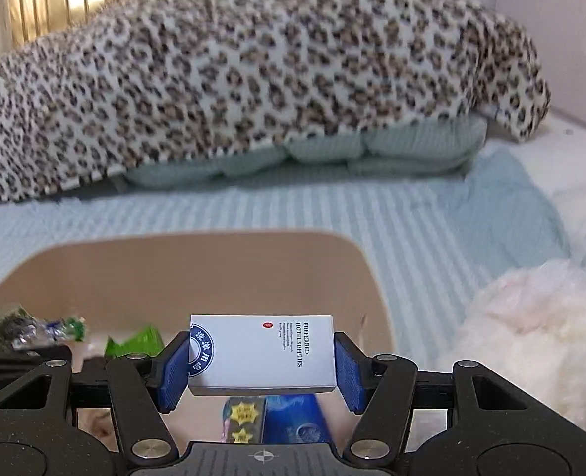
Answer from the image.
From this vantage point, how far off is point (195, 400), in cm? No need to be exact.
28
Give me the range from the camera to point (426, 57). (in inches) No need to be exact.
20
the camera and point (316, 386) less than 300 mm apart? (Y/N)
Y
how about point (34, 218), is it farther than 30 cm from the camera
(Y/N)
Y
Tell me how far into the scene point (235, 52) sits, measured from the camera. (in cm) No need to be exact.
51
